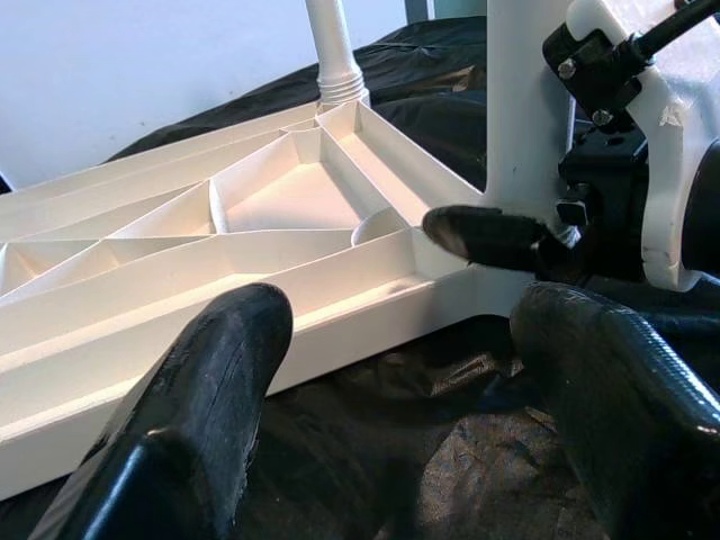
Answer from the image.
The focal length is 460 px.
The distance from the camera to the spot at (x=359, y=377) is 8.8in.
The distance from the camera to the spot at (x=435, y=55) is 24.7in.
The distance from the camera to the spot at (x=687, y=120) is 5.3in.
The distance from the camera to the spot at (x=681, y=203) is 5.7in.
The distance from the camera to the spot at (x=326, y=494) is 7.1in.
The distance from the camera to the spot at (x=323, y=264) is 8.9in.
